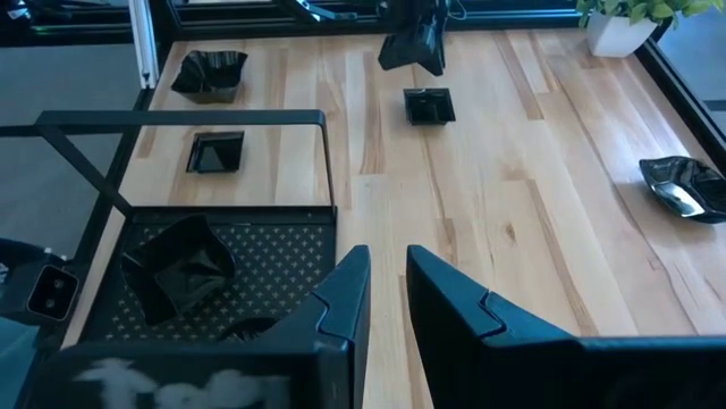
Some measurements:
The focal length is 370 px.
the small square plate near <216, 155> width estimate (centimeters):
6
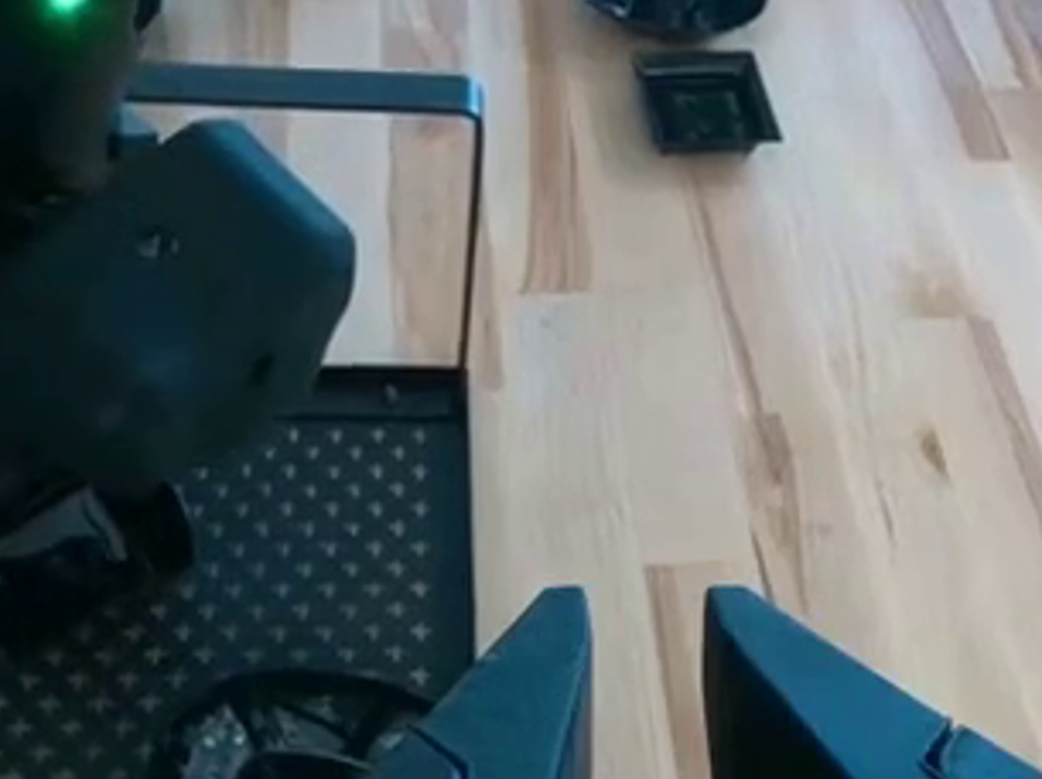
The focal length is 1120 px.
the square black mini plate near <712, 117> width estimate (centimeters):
6
